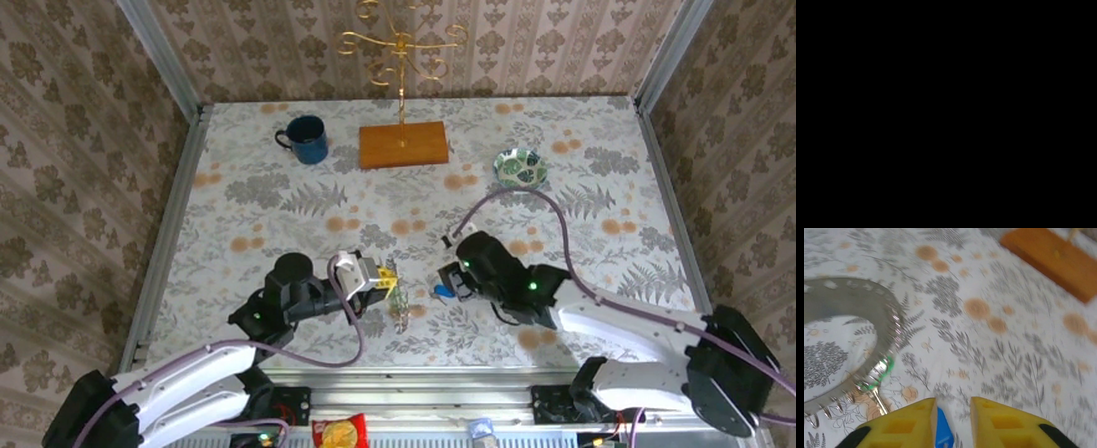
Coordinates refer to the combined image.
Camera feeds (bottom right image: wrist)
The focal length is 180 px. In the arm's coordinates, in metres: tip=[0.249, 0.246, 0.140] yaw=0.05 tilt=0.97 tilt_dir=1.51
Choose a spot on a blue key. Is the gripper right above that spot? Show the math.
Blue key: pixel (942, 432)
Spot straight below the gripper: (935, 424)
Offset right in the picture ≈ 0.007 m
Offset up in the picture ≈ -0.008 m
Picture right, in the arm's axes = (cos(yaw), sin(yaw)) = (cos(0.05), sin(0.05)) = (0.999, 0.050)
Picture up, in the arm's axes = (-sin(yaw), cos(yaw)) = (-0.050, 0.999)
Move = offset right × picture right + offset up × picture up = 0.007 × (0.999, 0.050) + (-0.008) × (-0.050, 0.999) = (0.007, -0.008) m
Target = tip + move = (0.249, 0.246) + (0.007, -0.008) = (0.256, 0.238) m
Distance to move = √(0.007² + (-0.008)²) = 0.011 m
Lined up (within 0.02 m)? 0.011 < 0.02, so yes
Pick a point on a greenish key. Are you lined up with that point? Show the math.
Greenish key: pixel (882, 369)
Spot straight below the gripper: (935, 424)
Offset right in the picture ≈ -0.068 m
Offset up in the picture ≈ 0.061 m
Picture right, in the arm's axes = (cos(yaw), sin(yaw)) = (cos(0.05), sin(0.05)) = (0.999, 0.050)
Picture up, in the arm's axes = (-sin(yaw), cos(yaw)) = (-0.050, 0.999)
Move = offset right × picture right + offset up × picture up = -0.068 × (0.999, 0.050) + 0.061 × (-0.050, 0.999) = (-0.071, 0.058) m
Target = tip + move = (0.249, 0.246) + (-0.071, 0.058) = (0.178, 0.304) m
Distance to move = √((-0.071)² + 0.058²) = 0.092 m
Lined up (within 0.02 m)? 0.092 ≥ 0.02, so no
